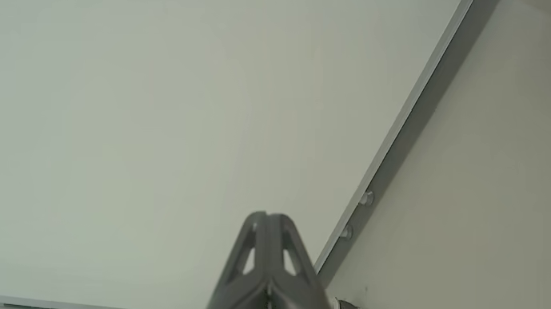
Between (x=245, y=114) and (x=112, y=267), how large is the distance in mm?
431

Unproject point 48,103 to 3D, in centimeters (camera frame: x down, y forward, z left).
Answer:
(-8.0, 59.9, 35.4)

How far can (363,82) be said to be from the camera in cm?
68.6

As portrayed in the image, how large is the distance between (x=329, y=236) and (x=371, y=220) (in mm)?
96

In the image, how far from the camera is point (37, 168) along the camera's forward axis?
644 mm

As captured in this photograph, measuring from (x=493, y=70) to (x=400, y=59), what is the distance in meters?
0.145

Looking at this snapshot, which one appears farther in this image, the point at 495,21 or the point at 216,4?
the point at 495,21

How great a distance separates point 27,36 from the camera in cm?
54.9

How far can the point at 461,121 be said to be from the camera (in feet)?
2.264

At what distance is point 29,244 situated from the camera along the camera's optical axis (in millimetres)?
713

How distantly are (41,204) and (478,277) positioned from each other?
0.735 metres

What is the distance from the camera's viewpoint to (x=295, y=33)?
626mm

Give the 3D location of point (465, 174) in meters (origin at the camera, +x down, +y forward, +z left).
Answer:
(0.034, 0.652, -0.308)

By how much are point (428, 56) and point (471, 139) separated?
0.155 metres

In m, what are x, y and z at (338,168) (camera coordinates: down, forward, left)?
(0.029, 0.765, -0.121)

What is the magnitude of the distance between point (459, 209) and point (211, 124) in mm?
431

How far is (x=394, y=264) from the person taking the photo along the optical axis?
2.456ft

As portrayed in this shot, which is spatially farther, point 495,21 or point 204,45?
point 495,21

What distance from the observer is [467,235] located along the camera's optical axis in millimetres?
614

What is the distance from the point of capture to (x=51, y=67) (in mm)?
576

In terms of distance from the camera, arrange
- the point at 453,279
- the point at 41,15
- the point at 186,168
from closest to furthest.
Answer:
the point at 41,15, the point at 453,279, the point at 186,168

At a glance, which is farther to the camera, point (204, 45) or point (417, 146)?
point (417, 146)

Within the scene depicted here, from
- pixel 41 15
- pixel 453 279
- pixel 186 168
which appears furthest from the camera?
pixel 186 168
